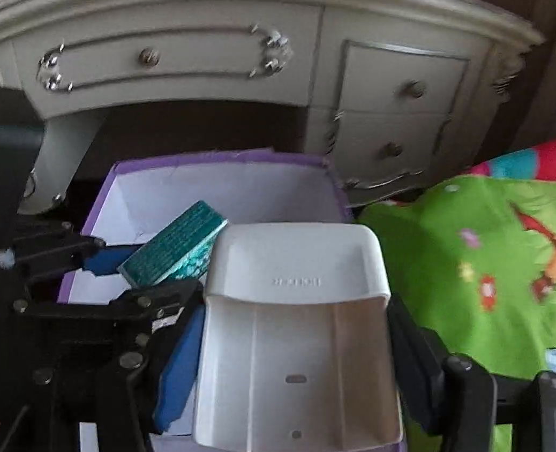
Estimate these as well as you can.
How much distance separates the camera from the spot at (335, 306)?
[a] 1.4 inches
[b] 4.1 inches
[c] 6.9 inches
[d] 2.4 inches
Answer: [b]
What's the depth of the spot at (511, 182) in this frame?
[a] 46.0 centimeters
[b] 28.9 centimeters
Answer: [b]
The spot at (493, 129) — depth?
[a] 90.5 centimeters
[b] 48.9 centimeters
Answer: [b]
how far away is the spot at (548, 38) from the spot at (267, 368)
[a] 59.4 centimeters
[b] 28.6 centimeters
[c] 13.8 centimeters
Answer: [a]
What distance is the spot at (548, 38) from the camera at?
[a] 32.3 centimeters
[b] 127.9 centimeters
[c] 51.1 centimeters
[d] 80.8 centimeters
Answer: [a]
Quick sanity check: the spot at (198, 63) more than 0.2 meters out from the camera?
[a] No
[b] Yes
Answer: [b]
